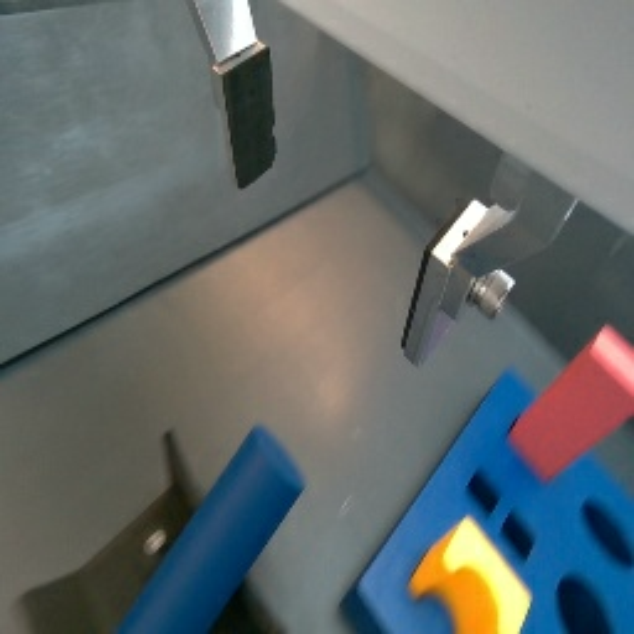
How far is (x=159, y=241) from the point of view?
0.40 m

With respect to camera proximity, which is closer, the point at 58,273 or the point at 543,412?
the point at 543,412

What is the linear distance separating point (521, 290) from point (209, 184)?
0.39 metres

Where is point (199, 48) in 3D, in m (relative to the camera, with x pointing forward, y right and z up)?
(0.423, -0.122, 0.222)

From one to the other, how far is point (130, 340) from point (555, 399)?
0.37 meters

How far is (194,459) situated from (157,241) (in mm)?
175

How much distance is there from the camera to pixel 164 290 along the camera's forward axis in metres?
0.40

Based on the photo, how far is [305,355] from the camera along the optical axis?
0.40 metres

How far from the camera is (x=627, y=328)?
423 mm

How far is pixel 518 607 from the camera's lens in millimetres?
220

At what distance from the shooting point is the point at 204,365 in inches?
14.55

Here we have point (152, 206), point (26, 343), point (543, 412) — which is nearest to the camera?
point (543, 412)

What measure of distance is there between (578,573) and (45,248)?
481 mm

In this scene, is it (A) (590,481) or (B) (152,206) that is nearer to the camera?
(A) (590,481)

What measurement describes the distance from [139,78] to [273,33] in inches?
7.06

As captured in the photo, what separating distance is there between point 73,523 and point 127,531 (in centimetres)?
4.1

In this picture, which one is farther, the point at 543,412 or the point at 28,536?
the point at 543,412

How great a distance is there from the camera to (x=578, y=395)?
0.932 feet

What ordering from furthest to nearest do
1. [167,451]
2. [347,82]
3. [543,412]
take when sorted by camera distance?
[347,82]
[543,412]
[167,451]

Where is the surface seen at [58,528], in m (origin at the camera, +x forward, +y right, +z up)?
(0.280, -0.184, -0.116)

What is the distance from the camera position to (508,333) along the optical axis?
47.9cm

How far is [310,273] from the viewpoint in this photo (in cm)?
45.6

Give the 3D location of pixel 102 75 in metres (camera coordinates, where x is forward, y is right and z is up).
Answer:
(0.366, -0.198, 0.173)
